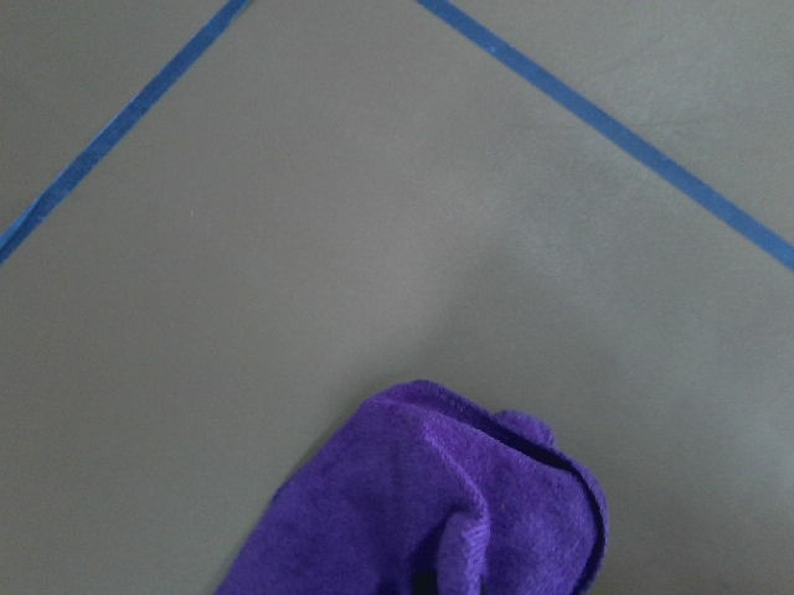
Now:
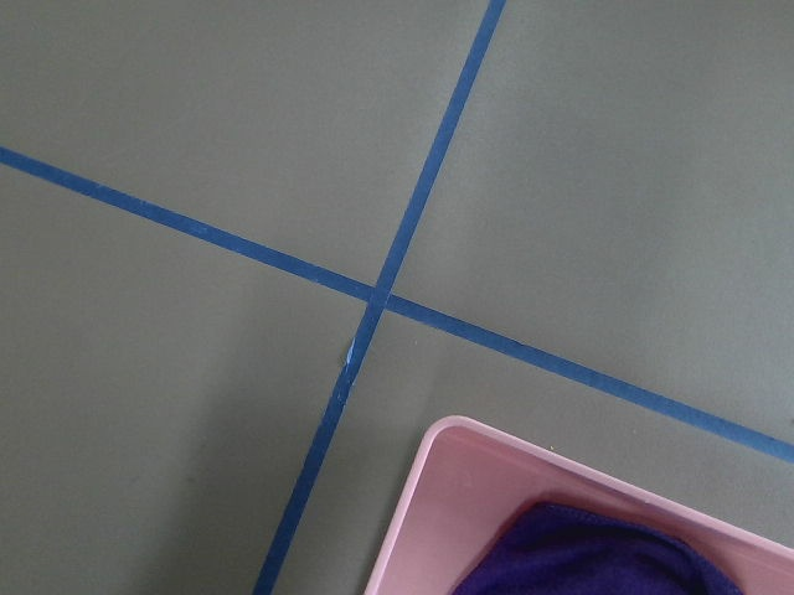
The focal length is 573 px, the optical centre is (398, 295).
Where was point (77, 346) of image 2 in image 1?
[598, 361]
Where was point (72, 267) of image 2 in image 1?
[606, 255]
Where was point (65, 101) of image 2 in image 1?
[626, 39]
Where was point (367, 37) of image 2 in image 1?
out of view
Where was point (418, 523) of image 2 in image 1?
out of view
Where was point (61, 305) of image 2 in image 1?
[585, 301]
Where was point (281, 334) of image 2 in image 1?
out of view
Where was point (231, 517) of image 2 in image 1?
out of view
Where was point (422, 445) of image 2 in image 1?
out of view
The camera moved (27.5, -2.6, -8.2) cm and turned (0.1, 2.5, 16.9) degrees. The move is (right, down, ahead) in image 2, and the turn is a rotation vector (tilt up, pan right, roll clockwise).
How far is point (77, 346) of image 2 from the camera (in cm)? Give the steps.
Same point in image 1: (598, 361)
Lens distortion: small
Corrected for the turn = (598, 361) rotated by (-0.1, -2.5, -16.9) degrees = (581, 305)
Disparity in x = 581 - 77 = 504 px
Pixels from centre = 581 - 398 = 183 px
Depth = (focal length × move right - pixels from centre × move ahead) / disparity = (573 × 27.5 - 183 × (-8.2)) / 504 = (15757.5 - (-1500.6)) / 504 = 17258.1 / 504 = 34.2 cm
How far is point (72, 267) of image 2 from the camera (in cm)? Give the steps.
Same point in image 1: (606, 255)
Lens distortion: small
Corrected for the turn = (606, 255) rotated by (-0.1, -2.5, -16.9) degrees = (558, 202)
Disparity in x = 558 - 72 = 486 px
Pixels from centre = 558 - 398 = 160 px
Depth = (focal length × move right - pixels from centre × move ahead) / disparity = (573 × 27.5 - 160 × (-8.2)) / 486 = (15757.5 - (-1312)) / 486 = 17069.5 / 486 = 35.1 cm
